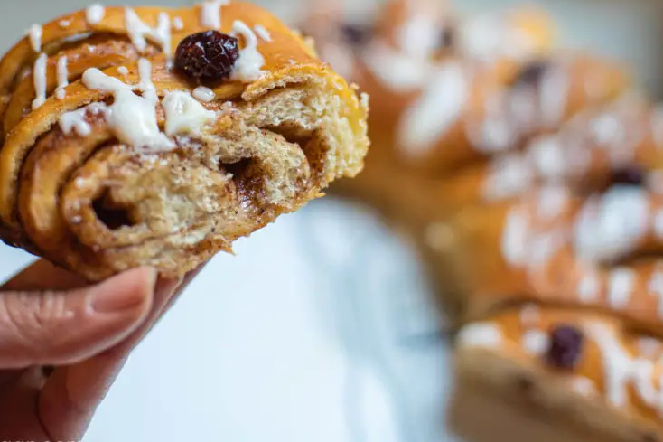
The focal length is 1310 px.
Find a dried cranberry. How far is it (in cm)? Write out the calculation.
Position in the image: (207, 55)
Opposite edges: (176, 59), (238, 51)
Span in pixels = sqrt((238 - 176)^2 + (59 - 51)^2) = 63 px
Real span: about 1.6 cm
Distance = focal length * real span / span in pixels = 1310 * 1.6 / 63 = 33.3 cm
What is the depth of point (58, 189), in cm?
31.9
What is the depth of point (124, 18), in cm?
35.2
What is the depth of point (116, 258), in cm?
32.4
